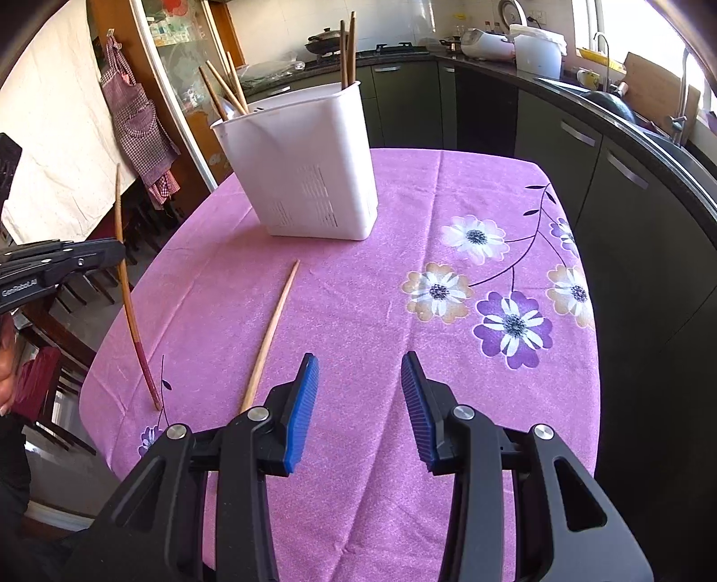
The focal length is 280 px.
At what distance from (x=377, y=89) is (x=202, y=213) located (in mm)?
1444

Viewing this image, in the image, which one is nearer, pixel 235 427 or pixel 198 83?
pixel 235 427

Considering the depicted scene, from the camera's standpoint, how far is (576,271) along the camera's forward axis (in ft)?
0.698

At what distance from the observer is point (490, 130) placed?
2.988ft

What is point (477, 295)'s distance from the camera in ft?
0.729

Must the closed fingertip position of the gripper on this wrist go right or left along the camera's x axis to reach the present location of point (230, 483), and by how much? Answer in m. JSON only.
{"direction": "left", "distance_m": 0.030}

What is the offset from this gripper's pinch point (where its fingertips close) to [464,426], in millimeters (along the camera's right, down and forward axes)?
(32, 3, -57)

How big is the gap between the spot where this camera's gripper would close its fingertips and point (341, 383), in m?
0.077

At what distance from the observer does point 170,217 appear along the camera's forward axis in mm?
1892

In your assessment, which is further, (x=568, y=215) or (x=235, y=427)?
(x=568, y=215)

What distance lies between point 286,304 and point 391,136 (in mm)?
1704

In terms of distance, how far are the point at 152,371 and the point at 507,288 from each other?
372mm

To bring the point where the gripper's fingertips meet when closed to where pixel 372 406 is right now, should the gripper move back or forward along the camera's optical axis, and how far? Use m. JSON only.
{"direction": "forward", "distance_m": 0.055}

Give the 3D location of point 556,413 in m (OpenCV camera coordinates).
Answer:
(0.146, 0.086, 0.148)

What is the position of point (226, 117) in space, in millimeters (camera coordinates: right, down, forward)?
(-124, -170, 202)

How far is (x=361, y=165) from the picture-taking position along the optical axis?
22.9 centimetres

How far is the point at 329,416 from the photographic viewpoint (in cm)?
18.6

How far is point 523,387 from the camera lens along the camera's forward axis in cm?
16.7

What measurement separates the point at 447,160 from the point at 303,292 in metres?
0.297

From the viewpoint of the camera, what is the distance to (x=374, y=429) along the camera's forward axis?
0.571ft

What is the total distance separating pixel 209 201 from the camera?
44.4cm

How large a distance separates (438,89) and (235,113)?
1.625 m

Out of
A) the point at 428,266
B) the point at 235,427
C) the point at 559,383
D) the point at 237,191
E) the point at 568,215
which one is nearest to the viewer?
the point at 235,427

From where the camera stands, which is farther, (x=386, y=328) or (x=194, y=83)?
(x=194, y=83)

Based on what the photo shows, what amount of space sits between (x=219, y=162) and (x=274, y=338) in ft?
4.640

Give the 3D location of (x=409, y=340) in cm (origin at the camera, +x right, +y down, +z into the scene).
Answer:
(4.1, 3.5, 21.0)

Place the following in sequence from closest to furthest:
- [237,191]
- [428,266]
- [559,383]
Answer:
[559,383]
[428,266]
[237,191]
